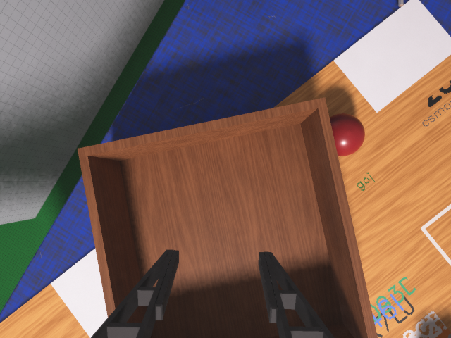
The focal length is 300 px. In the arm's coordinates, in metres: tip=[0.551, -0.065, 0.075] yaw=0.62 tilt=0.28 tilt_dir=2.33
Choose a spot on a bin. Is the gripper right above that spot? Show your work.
Bin: pixel (229, 220)
Spot straight below the gripper: (228, 213)
Offset right in the image ≈ 0.002 m
Offset up in the image ≈ -0.006 m
Image right, in the arm's axes = (cos(yaw), sin(yaw)) = (cos(0.62), sin(0.62)) = (0.814, 0.581)
Image up, in the arm's axes = (-sin(yaw), cos(yaw)) = (-0.581, 0.814)
Move = offset right × image right + offset up × image up = 0.002 × (0.814, 0.581) + (-0.006) × (-0.581, 0.814) = (0.005, -0.004) m
New position = tip + move = (0.551, -0.065) + (0.005, -0.004) = (0.556, -0.069) m
Length of the move = √(0.005² + (-0.004)²) = 0.006 m
Lined up (within 0.02 m)? 0.006 < 0.02, so yes
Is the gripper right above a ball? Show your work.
Ball: pixel (347, 133)
Spot straight below the gripper: (228, 213)
Offset right in the image ≈ 0.102 m
Offset up in the image ≈ 0.076 m
Image right, in the arm's axes = (cos(yaw), sin(yaw)) = (cos(0.62), sin(0.62)) = (0.814, 0.581)
Image up, in the arm's axes = (-sin(yaw), cos(yaw)) = (-0.581, 0.814)
Move = offset right × image right + offset up × image up = 0.102 × (0.814, 0.581) + 0.076 × (-0.581, 0.814) = (0.039, 0.121) m
New position = tip + move = (0.551, -0.065) + (0.039, 0.121) = (0.590, 0.056) m
Length of the move = √(0.039² + 0.121²) = 0.127 m
Lined up (within 0.02 m)? 0.127 ≥ 0.02, so no
